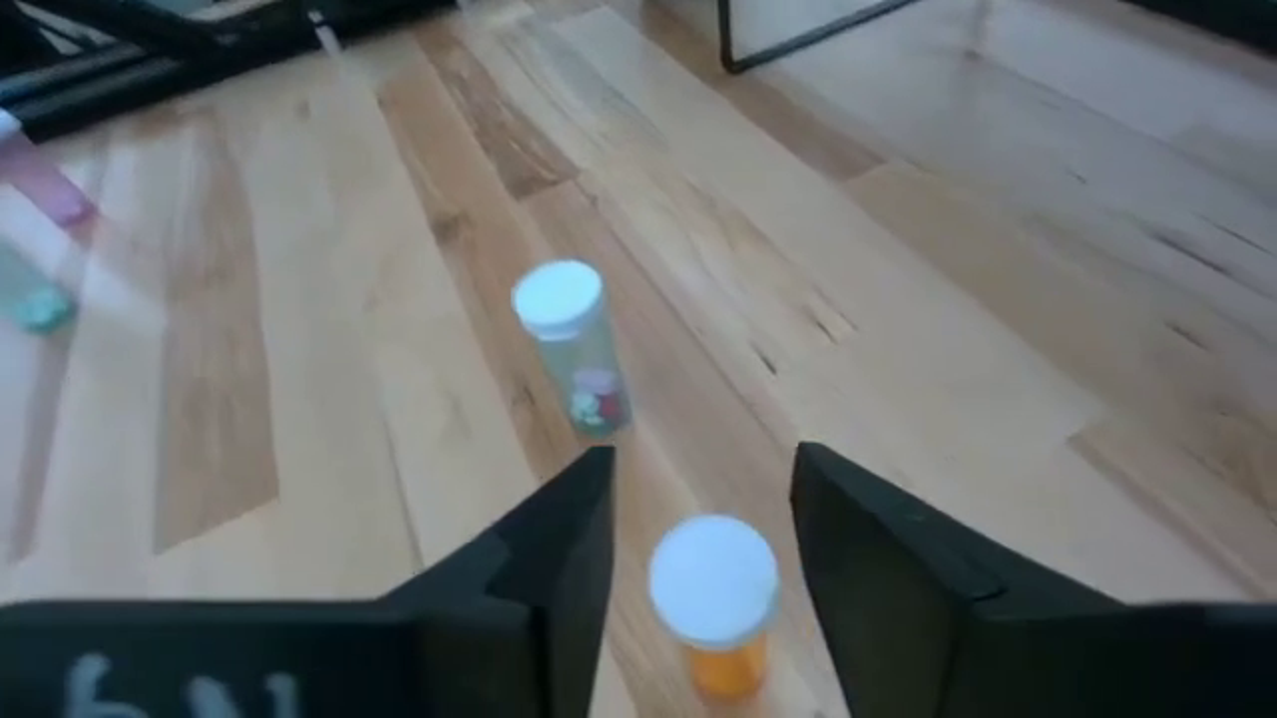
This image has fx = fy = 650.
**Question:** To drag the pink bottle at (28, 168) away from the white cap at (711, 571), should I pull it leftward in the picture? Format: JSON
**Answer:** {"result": "yes"}

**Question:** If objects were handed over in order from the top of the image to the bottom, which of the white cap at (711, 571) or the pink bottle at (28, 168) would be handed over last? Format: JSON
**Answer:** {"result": "the white cap"}

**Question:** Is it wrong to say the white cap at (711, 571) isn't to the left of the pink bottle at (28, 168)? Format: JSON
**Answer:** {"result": "no"}

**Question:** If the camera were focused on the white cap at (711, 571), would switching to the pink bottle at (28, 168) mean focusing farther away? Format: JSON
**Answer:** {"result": "yes"}

